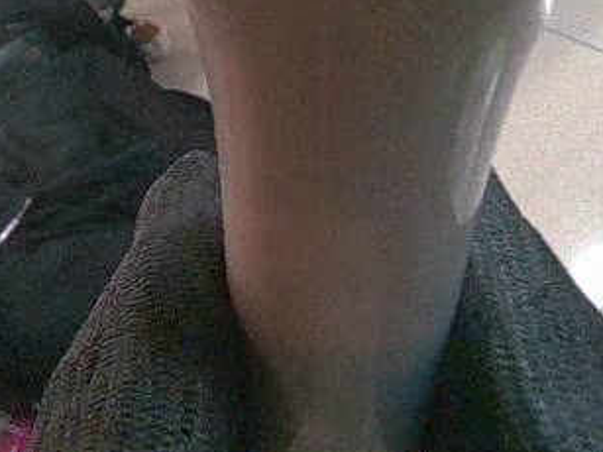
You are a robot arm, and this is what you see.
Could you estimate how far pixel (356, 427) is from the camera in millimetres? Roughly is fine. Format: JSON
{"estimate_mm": 72}
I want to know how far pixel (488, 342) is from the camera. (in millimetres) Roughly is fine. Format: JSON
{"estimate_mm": 66}
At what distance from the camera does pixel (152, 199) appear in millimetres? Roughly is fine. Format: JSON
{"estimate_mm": 82}
